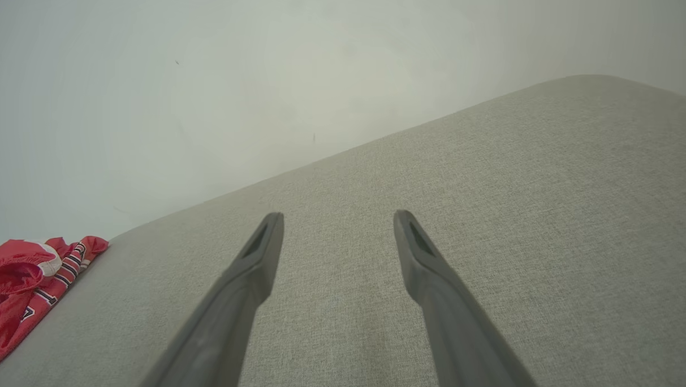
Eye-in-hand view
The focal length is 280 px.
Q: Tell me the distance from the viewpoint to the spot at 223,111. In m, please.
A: 0.620 meters
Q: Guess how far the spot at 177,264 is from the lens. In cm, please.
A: 35.6 centimeters
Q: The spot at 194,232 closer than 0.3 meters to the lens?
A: no
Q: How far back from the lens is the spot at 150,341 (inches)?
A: 10.4 inches
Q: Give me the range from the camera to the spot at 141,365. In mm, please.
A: 245 millimeters
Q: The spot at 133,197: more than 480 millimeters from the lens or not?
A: yes
